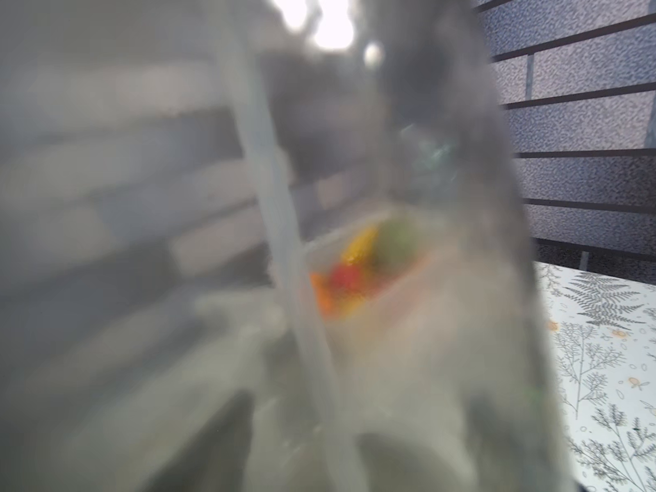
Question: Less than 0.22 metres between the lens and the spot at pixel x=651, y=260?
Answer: no

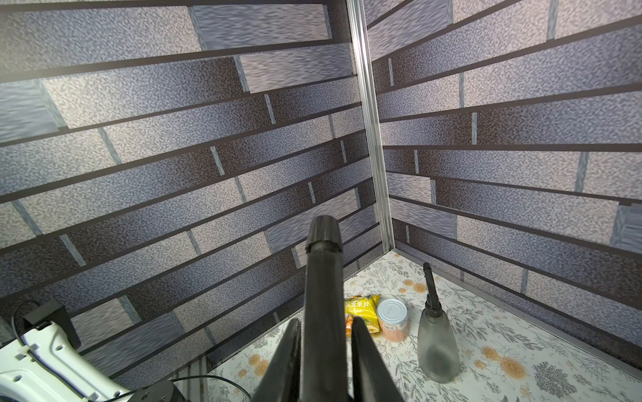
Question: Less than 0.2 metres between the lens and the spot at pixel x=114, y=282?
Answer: no

